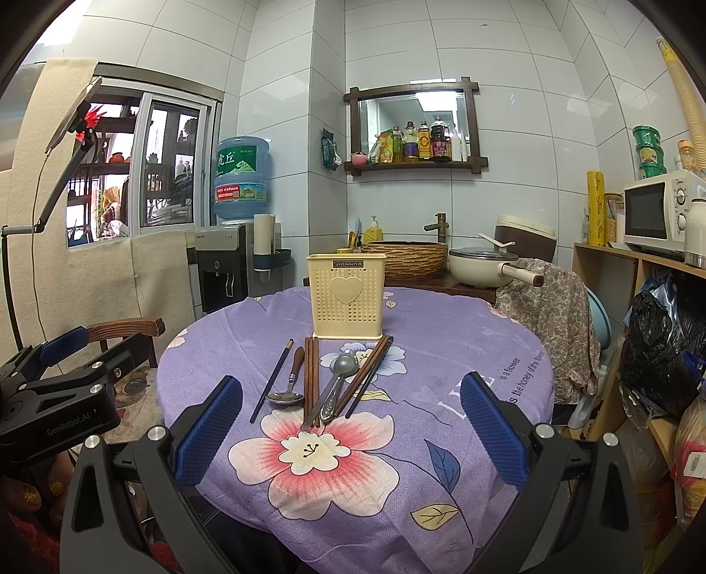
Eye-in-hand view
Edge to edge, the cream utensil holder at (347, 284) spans 130 mm.
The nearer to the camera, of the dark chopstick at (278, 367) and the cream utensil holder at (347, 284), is the dark chopstick.
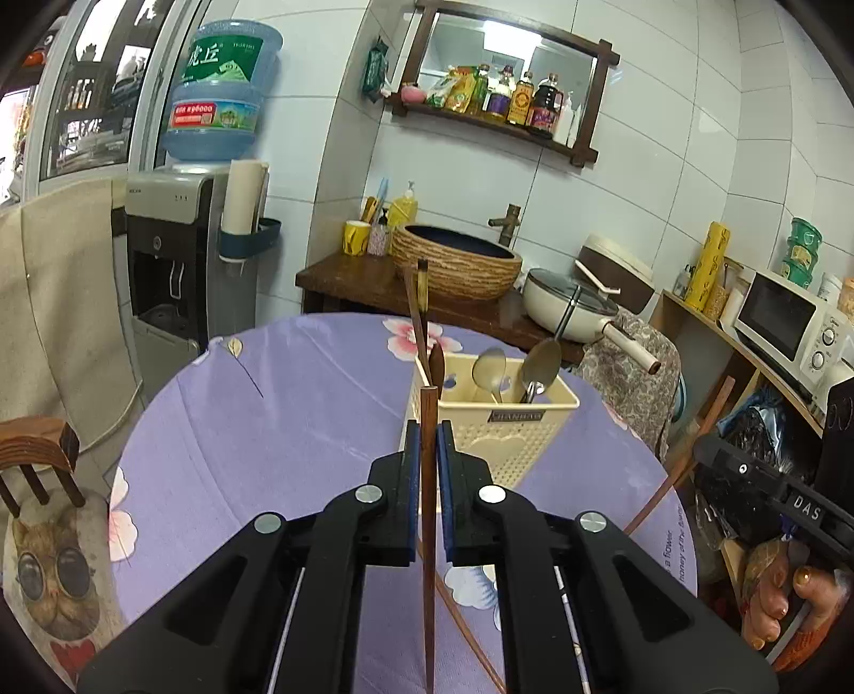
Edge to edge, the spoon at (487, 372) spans 29 mm.
